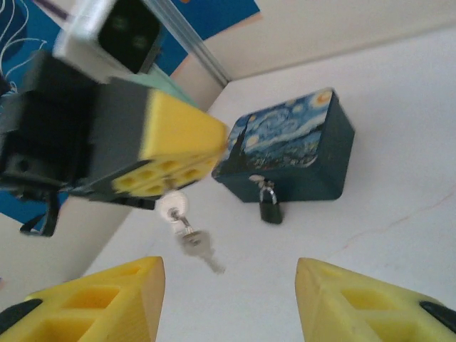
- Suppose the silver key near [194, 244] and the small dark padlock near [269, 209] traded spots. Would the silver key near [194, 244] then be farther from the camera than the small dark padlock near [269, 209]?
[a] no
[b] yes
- b
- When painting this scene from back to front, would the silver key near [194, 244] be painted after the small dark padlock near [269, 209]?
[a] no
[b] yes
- b
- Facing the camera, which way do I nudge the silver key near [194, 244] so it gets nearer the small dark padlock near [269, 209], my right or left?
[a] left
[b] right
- a
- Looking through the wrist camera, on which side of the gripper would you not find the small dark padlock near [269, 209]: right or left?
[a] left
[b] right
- a
